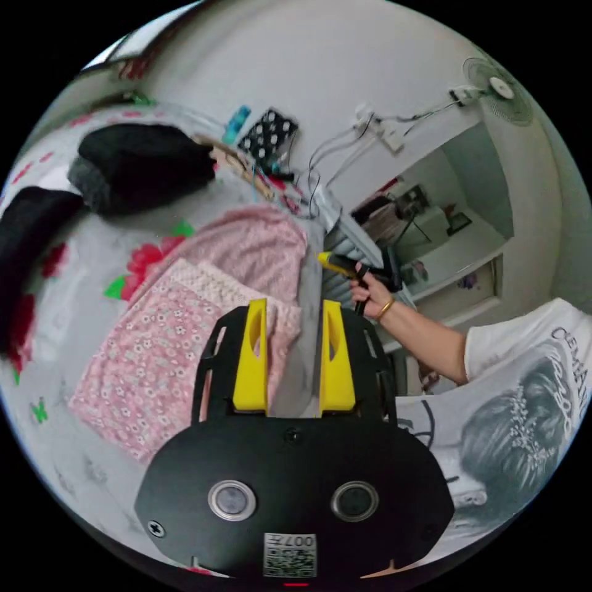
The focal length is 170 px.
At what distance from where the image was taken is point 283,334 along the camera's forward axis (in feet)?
1.339

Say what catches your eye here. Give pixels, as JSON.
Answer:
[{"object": "pink floral pajama pants", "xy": [185, 308]}, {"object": "flowered bed sheet", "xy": [79, 290]}]
